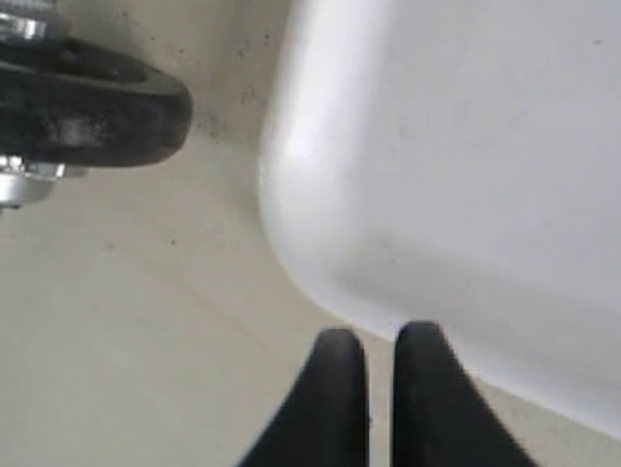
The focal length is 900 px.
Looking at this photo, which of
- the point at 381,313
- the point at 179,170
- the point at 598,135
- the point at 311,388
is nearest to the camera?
the point at 311,388

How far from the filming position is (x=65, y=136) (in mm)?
160

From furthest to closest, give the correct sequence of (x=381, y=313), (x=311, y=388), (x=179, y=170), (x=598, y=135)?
(x=179, y=170) > (x=381, y=313) > (x=598, y=135) > (x=311, y=388)

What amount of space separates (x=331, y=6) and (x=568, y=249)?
7.5 cm

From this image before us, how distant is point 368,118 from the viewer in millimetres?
200

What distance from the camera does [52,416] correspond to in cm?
25.5

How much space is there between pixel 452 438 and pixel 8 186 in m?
0.109

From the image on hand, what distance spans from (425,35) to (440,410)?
115 millimetres

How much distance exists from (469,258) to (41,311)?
0.125 metres

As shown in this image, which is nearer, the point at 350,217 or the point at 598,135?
the point at 598,135

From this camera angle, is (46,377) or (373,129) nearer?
(373,129)

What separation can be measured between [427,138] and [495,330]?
0.043 m

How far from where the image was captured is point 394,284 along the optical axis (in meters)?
0.199

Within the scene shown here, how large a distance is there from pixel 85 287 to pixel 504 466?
17.9 cm

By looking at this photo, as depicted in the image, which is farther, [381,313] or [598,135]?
[381,313]

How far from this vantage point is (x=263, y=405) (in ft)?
0.720

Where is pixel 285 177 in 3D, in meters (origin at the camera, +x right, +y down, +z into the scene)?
(-0.006, -0.013, 0.209)

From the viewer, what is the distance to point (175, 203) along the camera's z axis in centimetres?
23.0

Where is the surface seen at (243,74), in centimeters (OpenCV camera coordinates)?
(-1.6, -3.8, 21.7)

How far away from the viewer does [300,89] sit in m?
0.206

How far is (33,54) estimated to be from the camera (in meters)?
0.181

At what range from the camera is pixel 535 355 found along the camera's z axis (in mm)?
184

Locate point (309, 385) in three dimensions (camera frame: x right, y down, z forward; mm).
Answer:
(0, 17, 102)
